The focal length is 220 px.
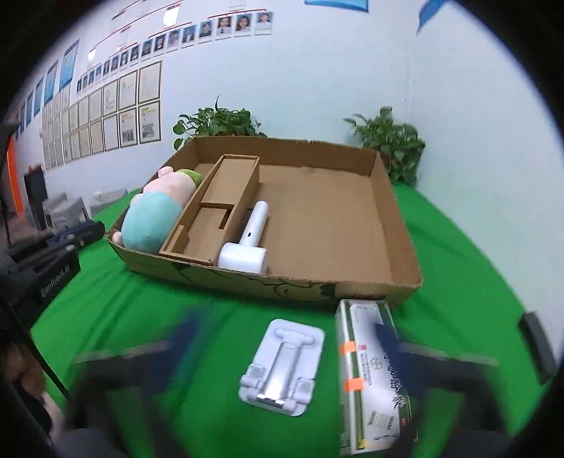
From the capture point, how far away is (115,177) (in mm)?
1417

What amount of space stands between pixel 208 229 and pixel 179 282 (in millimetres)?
91

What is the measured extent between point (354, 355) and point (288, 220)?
0.827 ft

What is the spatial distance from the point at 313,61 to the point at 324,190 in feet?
3.408

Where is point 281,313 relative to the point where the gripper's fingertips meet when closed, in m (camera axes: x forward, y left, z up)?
(0.131, 0.003, -0.051)

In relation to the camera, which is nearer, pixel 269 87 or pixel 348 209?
pixel 348 209

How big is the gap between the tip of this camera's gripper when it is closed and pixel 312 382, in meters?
0.108

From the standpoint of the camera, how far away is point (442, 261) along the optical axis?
368 mm

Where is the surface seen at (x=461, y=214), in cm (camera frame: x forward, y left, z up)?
(55.9, -61.7, 10.0)

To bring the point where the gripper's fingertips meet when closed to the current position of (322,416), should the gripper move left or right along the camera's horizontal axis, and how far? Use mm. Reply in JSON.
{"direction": "right", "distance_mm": 35}

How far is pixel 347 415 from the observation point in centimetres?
13.2

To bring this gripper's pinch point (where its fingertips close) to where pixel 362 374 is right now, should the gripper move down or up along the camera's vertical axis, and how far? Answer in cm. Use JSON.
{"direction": "down", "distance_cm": 8.1}

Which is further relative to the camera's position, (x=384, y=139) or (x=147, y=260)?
(x=384, y=139)

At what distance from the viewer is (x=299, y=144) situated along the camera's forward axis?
17.76 inches

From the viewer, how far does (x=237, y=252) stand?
0.852 feet

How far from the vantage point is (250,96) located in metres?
1.063

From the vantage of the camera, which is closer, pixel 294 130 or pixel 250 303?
pixel 250 303

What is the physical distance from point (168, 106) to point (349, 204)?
4.724 feet

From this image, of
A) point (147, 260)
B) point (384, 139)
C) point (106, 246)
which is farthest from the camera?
point (384, 139)

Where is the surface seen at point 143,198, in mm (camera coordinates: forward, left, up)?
(265, 205, 65)

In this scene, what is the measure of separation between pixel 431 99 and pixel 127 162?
208.3 cm

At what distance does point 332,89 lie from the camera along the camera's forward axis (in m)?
0.983

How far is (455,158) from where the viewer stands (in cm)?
57.6

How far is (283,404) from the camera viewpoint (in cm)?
14.7

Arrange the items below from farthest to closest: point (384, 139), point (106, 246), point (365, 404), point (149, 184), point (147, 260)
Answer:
point (384, 139) → point (106, 246) → point (149, 184) → point (147, 260) → point (365, 404)

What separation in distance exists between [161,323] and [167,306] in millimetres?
29

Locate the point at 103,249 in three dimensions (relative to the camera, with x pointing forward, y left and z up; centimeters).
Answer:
(33.6, 37.3, -1.5)
